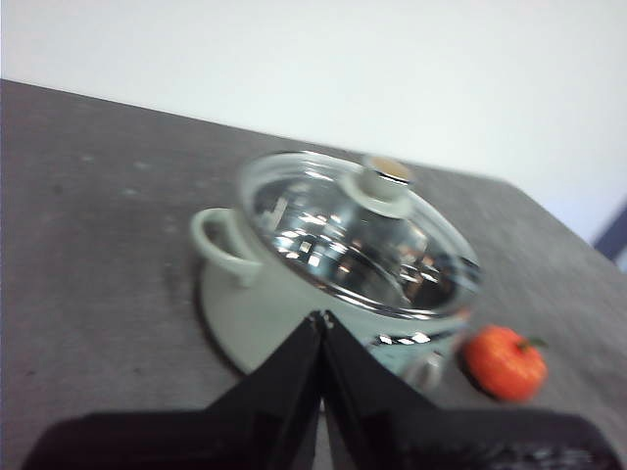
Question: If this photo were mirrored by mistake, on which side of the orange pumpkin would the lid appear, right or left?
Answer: Right

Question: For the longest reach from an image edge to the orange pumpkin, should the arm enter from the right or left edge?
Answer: Left

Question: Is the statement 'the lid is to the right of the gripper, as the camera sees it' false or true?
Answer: True

